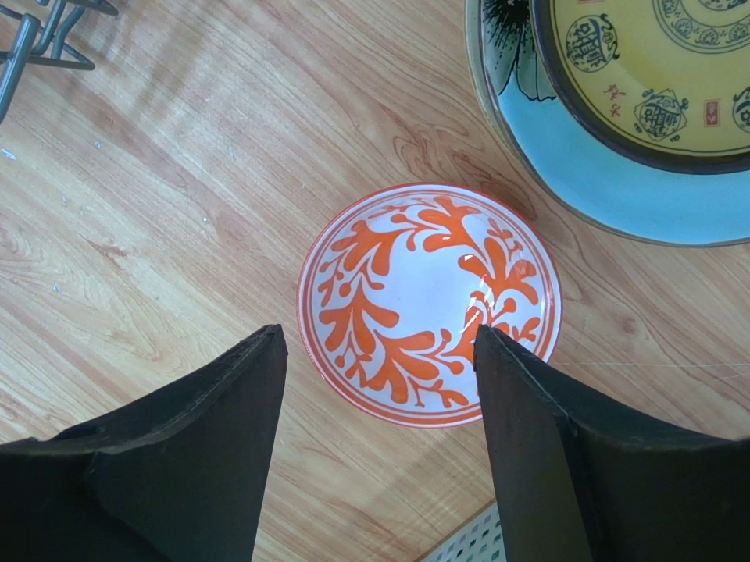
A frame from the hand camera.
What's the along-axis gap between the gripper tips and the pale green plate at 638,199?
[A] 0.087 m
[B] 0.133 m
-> [A] 0.087 m
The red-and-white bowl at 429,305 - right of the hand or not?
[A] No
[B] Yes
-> [B] Yes
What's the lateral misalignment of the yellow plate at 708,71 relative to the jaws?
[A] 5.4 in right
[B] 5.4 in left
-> [A] 5.4 in right
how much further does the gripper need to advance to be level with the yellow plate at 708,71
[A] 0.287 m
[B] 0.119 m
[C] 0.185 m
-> [B] 0.119 m
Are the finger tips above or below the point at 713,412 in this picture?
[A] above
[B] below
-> [A] above
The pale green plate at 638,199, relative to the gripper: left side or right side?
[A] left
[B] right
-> [B] right
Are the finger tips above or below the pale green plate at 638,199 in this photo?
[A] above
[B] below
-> [B] below
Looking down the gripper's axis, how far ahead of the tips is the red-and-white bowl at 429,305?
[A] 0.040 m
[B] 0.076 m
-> [B] 0.076 m
